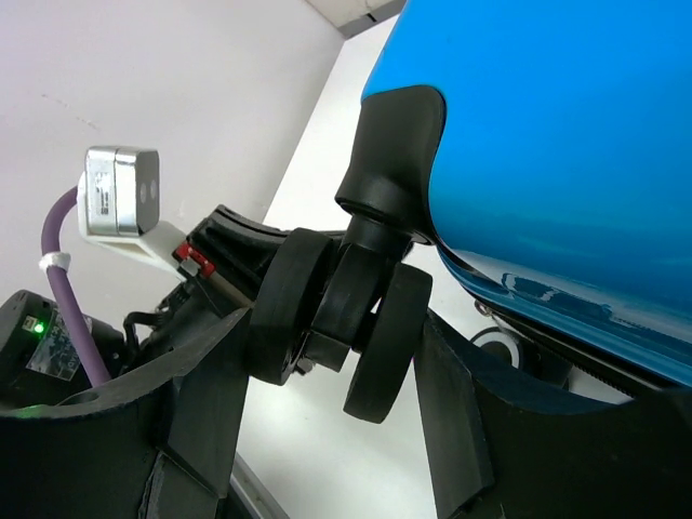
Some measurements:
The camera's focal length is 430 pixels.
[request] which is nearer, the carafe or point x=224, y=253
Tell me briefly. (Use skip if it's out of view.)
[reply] skip
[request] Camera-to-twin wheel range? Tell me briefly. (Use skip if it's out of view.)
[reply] I'd estimate 13.5 cm.
